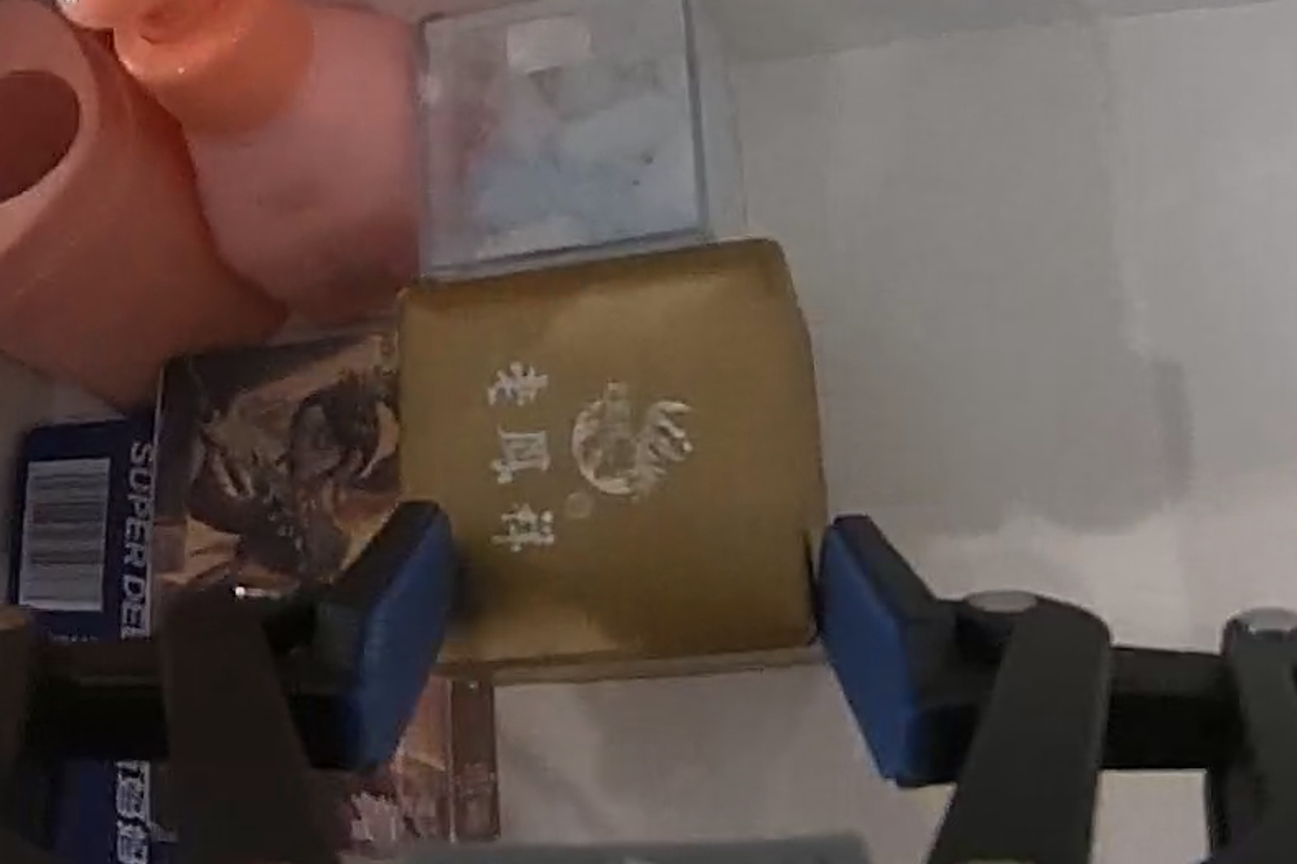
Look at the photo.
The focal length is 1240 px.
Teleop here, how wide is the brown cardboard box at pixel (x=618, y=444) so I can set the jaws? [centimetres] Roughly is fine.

Probably around 6 centimetres.

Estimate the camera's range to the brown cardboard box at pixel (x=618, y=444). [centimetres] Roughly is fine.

Approximately 16 centimetres.

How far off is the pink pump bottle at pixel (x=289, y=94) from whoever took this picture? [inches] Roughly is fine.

Close to 7 inches.

